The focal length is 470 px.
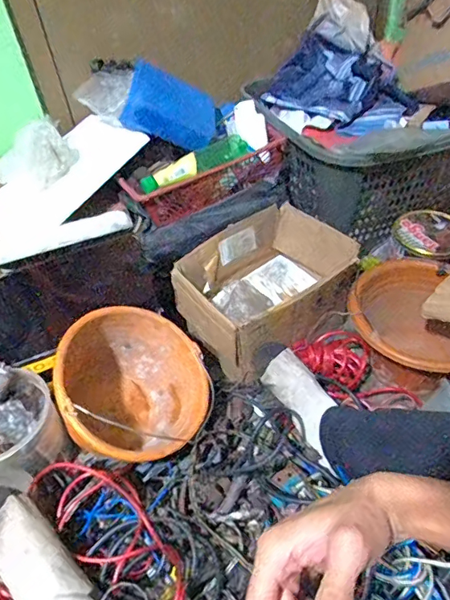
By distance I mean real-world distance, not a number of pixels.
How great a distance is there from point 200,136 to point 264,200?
0.583 ft

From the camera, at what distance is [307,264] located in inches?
38.77

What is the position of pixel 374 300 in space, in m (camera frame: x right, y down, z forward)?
(0.298, 0.001, 0.940)

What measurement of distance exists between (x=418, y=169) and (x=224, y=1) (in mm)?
561

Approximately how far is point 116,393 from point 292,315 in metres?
0.352

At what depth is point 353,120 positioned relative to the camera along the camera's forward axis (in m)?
1.006

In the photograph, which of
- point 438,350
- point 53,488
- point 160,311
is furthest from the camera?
point 438,350

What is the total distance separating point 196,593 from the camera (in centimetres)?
61.8

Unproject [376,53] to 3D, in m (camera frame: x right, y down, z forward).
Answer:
(0.343, -0.559, 1.071)

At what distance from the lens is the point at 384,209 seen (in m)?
0.988

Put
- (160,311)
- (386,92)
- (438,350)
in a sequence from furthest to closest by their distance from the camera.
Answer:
(386,92), (438,350), (160,311)

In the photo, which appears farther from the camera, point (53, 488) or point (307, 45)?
point (307, 45)

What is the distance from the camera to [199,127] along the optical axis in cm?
92.0

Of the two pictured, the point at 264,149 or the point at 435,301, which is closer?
the point at 435,301

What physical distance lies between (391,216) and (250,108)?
14.74 inches

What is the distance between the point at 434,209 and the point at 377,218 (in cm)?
12.3

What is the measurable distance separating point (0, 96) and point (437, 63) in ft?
2.907

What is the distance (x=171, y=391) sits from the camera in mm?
863

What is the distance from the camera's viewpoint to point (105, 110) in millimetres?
881

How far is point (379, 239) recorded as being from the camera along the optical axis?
1.023 m

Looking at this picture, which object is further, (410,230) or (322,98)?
(322,98)

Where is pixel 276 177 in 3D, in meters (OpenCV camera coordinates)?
(0.103, -0.248, 0.959)

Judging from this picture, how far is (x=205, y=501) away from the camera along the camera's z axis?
2.288 feet
